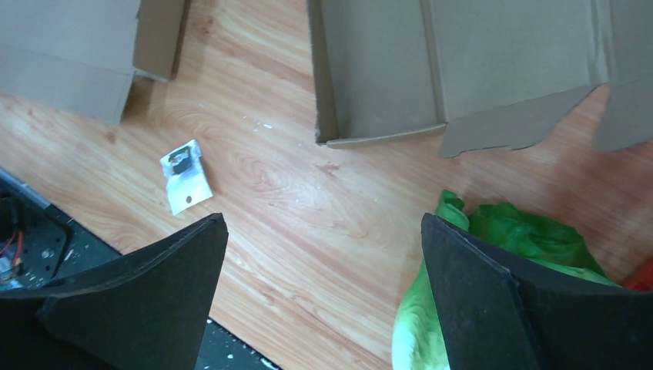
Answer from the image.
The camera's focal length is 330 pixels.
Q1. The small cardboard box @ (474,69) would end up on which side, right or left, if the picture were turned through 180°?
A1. left

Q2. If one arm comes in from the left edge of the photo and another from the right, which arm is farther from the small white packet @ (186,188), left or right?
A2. right

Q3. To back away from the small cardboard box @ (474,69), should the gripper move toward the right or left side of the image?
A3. left

